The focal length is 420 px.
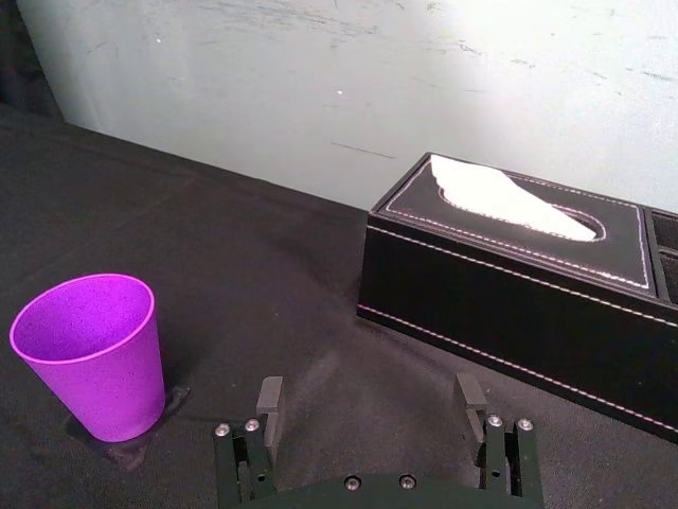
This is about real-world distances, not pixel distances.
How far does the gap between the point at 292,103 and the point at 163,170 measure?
306 mm

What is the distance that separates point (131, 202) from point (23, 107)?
65.3cm

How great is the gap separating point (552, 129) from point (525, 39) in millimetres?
124

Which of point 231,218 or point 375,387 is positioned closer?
point 375,387

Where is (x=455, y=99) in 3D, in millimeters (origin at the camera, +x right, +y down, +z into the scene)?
(164, -238, 610)

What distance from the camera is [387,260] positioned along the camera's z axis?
0.290 m

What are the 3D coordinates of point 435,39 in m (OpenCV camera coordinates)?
(0.130, -0.310, 0.581)

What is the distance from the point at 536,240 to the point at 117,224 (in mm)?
382

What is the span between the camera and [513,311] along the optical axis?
0.264m

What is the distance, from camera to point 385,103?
660 millimetres

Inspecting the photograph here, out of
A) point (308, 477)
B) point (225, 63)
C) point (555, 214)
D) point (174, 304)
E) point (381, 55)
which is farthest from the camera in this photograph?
point (225, 63)

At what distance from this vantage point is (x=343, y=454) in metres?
0.241

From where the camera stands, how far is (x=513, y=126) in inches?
23.37

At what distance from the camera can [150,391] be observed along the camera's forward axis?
9.14 inches

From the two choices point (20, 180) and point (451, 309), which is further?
point (20, 180)

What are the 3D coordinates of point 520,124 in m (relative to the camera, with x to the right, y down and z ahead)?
(0.252, -0.194, 0.588)

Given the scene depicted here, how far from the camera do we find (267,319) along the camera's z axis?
1.062ft

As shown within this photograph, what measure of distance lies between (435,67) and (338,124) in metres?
0.190

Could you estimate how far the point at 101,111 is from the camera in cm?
98.5

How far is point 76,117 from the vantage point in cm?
103.8

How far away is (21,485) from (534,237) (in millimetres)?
323

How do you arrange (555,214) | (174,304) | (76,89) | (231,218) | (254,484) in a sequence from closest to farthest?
1. (254,484)
2. (555,214)
3. (174,304)
4. (231,218)
5. (76,89)

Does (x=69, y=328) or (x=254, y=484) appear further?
(x=69, y=328)
